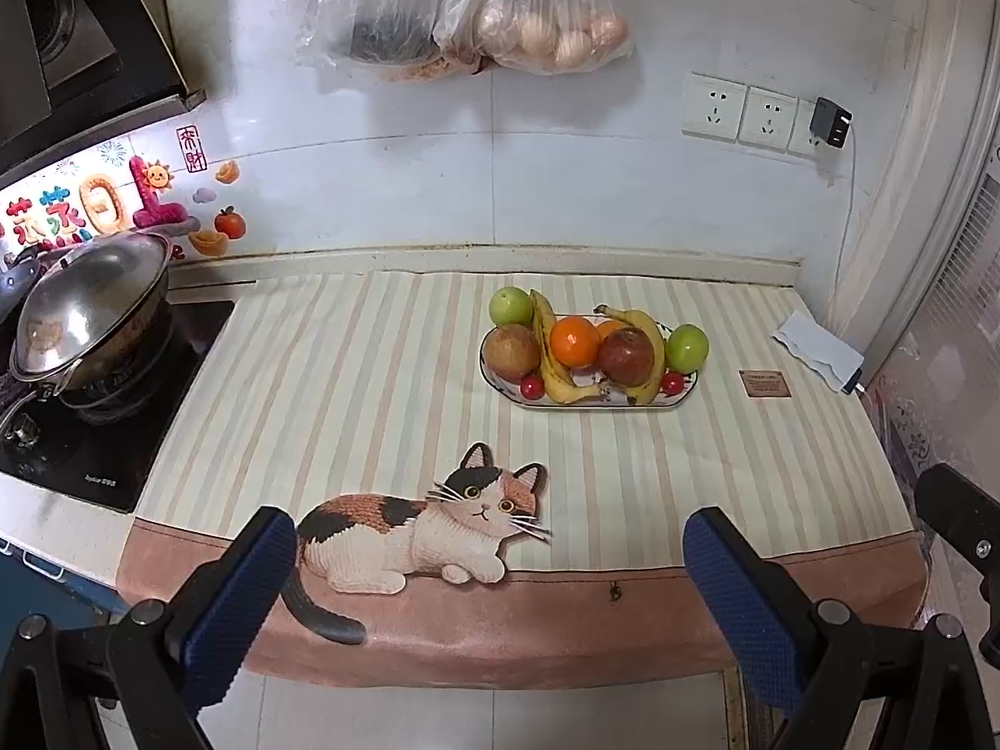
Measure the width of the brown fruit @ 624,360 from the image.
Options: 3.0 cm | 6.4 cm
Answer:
6.4 cm
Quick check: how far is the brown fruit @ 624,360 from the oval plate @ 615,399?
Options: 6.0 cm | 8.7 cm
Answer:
6.0 cm
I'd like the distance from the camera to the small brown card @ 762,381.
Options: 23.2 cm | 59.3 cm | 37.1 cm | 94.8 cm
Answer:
59.3 cm
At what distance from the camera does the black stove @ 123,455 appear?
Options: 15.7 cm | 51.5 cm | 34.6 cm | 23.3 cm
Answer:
51.5 cm
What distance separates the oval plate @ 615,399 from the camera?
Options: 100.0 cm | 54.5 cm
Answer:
54.5 cm
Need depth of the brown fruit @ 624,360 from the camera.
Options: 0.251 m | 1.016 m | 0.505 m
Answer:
0.505 m
